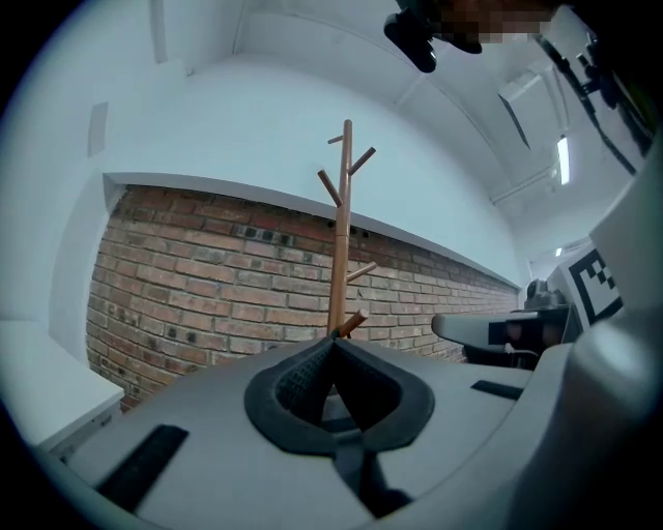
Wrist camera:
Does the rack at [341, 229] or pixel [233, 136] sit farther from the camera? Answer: pixel [233, 136]
